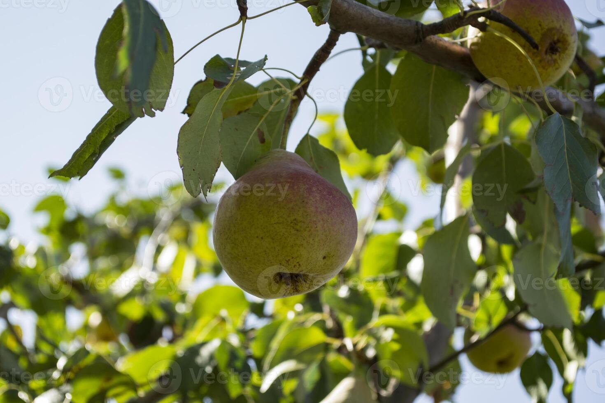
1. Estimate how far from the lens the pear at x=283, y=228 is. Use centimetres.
37.7
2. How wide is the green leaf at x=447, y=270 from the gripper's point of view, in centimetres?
3.2
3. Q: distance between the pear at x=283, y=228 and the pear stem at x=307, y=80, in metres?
0.093
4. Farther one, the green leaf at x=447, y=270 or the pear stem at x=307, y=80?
green leaf
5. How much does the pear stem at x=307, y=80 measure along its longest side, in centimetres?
6.4
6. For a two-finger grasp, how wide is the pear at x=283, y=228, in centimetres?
6.1
